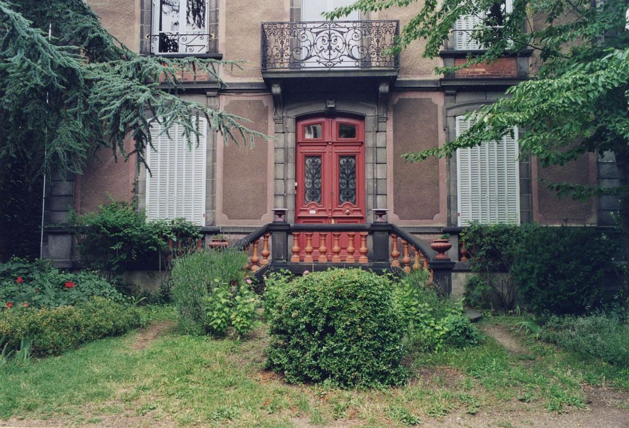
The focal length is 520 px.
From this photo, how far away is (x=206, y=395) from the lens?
4.75 metres

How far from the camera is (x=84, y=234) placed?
9805 mm

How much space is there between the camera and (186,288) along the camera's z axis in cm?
694

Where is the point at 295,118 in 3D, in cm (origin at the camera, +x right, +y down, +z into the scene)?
(-39, -198, 1077)

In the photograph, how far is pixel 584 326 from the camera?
6742 mm

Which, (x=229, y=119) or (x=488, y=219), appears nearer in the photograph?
(x=229, y=119)

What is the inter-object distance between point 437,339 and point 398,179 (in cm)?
484

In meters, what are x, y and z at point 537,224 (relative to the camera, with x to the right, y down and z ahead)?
(3.98, 0.18, 9.29)

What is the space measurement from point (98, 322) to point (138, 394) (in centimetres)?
226

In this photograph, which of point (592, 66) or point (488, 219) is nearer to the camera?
point (592, 66)

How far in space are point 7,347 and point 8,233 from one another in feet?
16.7

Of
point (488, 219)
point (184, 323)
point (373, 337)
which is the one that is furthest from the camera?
point (488, 219)

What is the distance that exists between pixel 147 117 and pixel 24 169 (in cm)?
269

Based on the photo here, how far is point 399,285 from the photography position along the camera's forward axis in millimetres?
6695

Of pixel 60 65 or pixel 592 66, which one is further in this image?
pixel 60 65

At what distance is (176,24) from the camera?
439 inches

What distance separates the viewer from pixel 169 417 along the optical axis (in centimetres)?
434

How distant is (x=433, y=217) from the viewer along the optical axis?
33.8 feet

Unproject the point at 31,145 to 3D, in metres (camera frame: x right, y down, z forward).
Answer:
(-4.61, -1.12, 8.46)

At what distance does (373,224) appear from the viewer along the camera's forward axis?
8969 mm

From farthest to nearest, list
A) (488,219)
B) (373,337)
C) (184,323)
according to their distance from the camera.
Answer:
(488,219) > (184,323) > (373,337)

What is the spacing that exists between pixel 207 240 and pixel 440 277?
15.8 ft

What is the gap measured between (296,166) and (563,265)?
547cm
